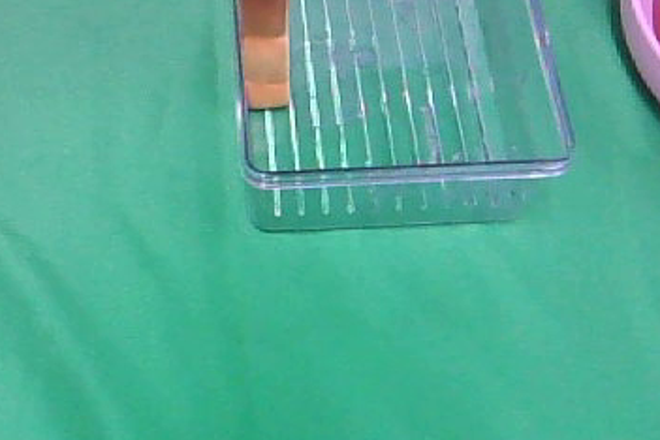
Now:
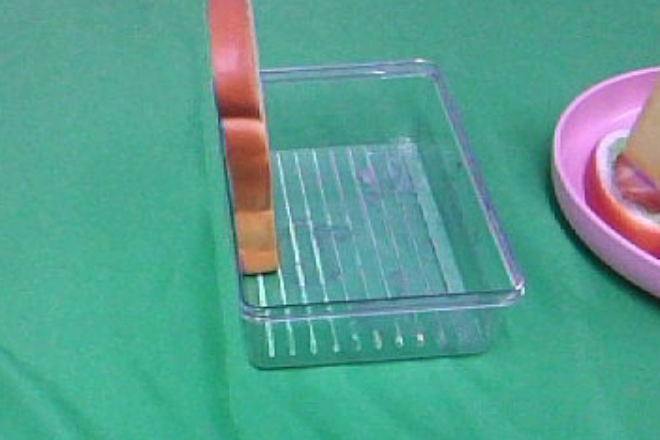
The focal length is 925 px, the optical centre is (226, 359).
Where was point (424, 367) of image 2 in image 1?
[448, 234]
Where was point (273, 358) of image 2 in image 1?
[279, 218]
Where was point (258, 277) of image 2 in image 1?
[266, 114]
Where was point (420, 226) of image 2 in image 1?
[457, 50]
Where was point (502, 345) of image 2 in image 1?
[539, 208]
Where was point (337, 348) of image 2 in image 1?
[352, 210]
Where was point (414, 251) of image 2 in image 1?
[448, 83]
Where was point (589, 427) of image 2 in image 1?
[624, 312]
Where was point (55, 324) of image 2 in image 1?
[31, 163]
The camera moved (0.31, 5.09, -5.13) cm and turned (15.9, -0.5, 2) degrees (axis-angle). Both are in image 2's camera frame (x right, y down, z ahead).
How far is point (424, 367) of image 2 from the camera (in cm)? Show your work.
Same point in image 1: (448, 234)
Lens distortion: small
Without the rotation = (448, 234) rotated by (-15.9, 0.5, -2) degrees = (457, 484)
Disparity in y = 484 - 367 = 117 px
Pixels from centre = 484 - 359 = 125 px
Depth = (focal length * move down - pixels from centre * move ahead) / disparity = (925 * 5.09 - 125 * (-5.13)) / 117 = (4708.25 - (-641.25)) / 117 = 5349.5 / 117 = 45.7 cm
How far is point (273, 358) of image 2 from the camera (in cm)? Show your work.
Same point in image 1: (279, 218)
Lens distortion: small
Without the rotation = (279, 218) rotated by (-15.9, 0.5, -2) degrees = (286, 474)
Disparity in y = 474 - 358 = 116 px
Pixels from centre = 474 - 359 = 115 px
Depth = (focal length * move down - pixels from centre * move ahead) / disparity = (925 * 5.09 - 115 * (-5.13)) / 116 = (4708.25 - (-589.95)) / 116 = 5298.2 / 116 = 45.7 cm
